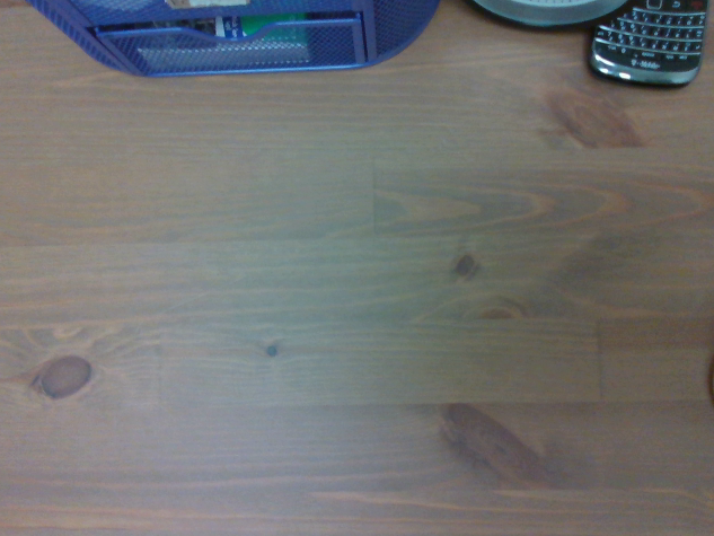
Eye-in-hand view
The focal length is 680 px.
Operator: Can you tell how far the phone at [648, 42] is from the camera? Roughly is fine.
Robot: 0.36 m
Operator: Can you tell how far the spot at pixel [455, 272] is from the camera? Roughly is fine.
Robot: 0.36 m
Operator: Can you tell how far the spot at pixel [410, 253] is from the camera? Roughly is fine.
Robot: 0.36 m
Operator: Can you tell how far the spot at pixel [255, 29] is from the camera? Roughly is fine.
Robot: 0.33 m
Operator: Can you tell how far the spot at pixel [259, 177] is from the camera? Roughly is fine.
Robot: 0.37 m
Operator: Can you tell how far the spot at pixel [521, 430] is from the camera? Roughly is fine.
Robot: 0.36 m
